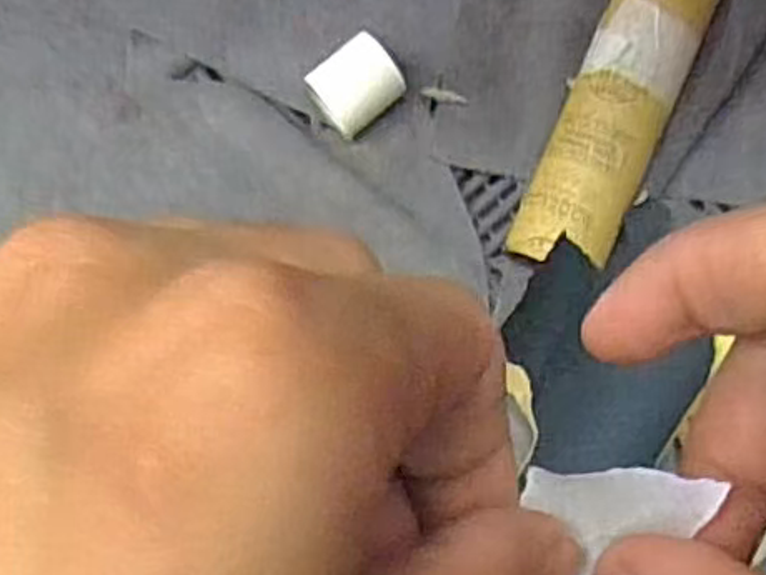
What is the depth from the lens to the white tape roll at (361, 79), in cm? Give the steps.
Edge pixels: (319, 115), (392, 56)
True size across the line of sight ≈ 6.1 cm
Apparent size = sqrt((392 - 319)^2 + (115 - 56)^2) = 94 px
Focal length ≈ 1000 px
Depth = focal length * true size / apparent size = 1000 * 6.1 / 94 = 64.9 cm
